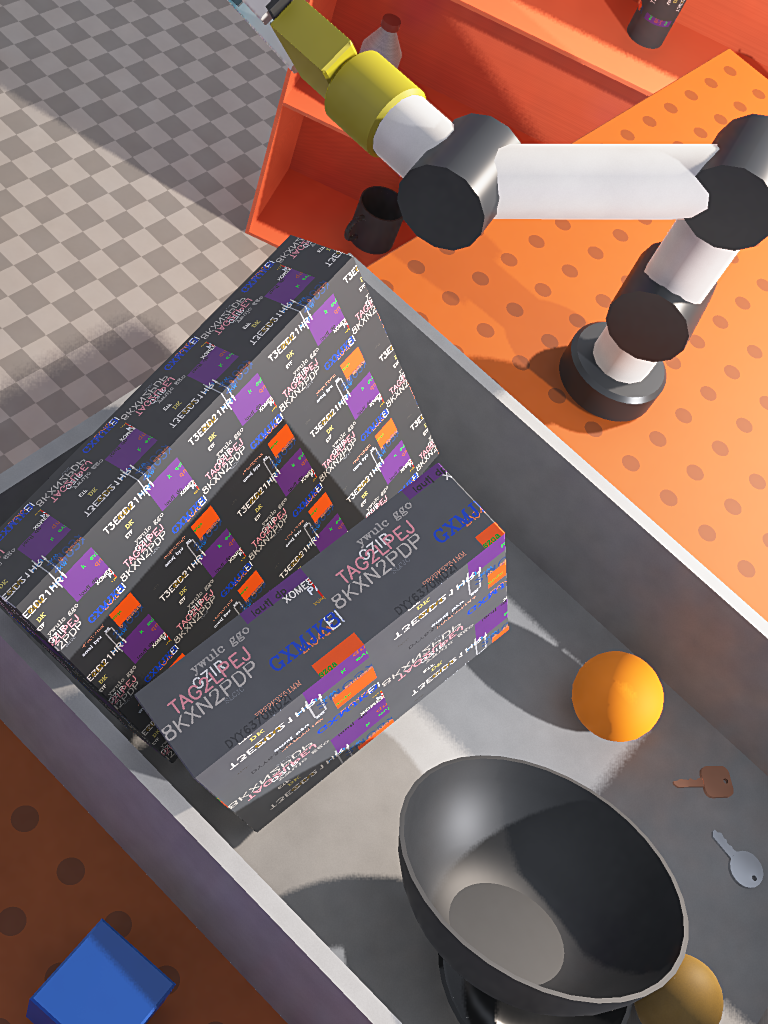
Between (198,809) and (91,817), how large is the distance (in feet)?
0.22

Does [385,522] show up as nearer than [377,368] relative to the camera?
Yes

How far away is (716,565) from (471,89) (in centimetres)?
136.1

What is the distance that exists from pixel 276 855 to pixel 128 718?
0.472ft

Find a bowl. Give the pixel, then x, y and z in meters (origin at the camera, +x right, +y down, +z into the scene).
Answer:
(538,887), at (0.101, 0.246, 0.792)

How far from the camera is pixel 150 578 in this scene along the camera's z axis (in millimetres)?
699

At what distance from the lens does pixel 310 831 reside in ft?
2.64

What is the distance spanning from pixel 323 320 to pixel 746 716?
44.8 cm

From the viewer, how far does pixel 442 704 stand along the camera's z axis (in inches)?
34.76

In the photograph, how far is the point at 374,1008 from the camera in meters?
0.64

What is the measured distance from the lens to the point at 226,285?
220.1 cm

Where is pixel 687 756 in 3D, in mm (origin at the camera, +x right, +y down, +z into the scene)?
(230, 186, 918)

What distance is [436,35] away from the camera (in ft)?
6.80

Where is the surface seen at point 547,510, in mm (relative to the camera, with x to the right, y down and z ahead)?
(125, -1, 928)

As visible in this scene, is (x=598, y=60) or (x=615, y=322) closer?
(x=615, y=322)

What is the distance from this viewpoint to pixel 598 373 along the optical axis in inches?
41.72

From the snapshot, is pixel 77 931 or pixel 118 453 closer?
pixel 118 453

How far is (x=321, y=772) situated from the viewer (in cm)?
78.3
